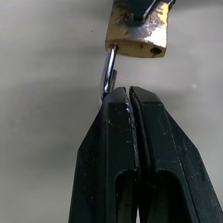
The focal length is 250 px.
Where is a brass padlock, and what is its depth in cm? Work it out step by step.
Location: (137, 37)
Endpoints: (108, 27), (167, 30)
Apparent size = √((167 − 108)² + (30 − 27)²) = 59 px
Actual size ≈ 2.4 cm
Distance from the camera = focal length × actual size / apparent size = 250 × 2.4 / 59 = 10.2 cm
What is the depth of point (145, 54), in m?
0.105
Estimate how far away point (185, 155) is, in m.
0.064
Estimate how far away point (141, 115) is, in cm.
7.3
